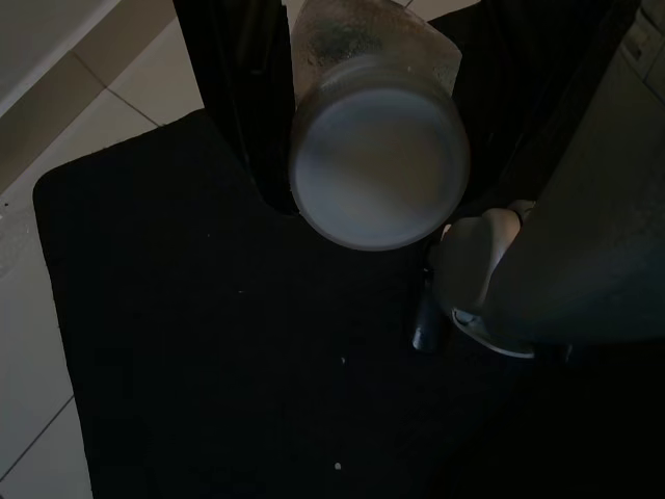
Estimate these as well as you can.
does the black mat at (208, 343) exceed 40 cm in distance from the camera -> yes
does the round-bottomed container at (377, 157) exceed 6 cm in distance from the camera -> yes
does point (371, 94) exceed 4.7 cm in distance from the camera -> yes
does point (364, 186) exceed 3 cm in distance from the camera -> yes
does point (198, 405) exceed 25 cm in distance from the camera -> yes
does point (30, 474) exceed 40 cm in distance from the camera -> yes
